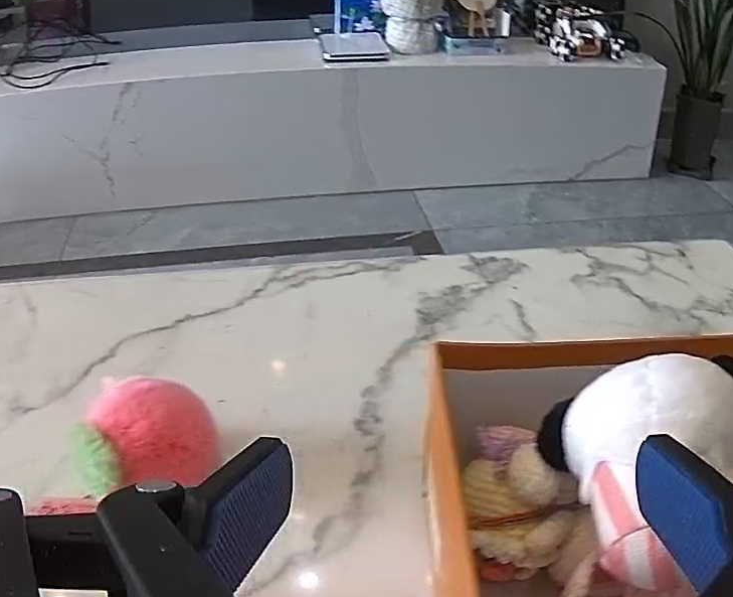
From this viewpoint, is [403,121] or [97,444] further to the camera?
[403,121]

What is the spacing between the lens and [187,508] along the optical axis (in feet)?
0.349

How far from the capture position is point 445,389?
34.6 centimetres

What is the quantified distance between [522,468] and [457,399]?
0.186 ft

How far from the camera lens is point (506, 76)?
158.9cm

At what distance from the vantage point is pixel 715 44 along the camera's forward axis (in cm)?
164.7

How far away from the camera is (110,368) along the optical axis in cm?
53.9

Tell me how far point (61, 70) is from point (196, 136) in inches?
14.36

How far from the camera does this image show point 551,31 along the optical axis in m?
1.696

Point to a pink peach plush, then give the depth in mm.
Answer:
(149, 431), 400 mm

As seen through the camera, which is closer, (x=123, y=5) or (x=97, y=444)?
(x=97, y=444)

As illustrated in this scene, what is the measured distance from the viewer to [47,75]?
151.6cm

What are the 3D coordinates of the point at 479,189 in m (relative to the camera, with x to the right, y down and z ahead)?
(0.257, -0.250, 1.705)

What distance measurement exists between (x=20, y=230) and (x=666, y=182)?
1.544 m

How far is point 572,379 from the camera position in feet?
1.261

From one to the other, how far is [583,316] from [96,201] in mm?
1280

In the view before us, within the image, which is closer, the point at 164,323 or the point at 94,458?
the point at 94,458

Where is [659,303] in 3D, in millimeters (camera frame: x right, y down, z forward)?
(250, 5, 610)
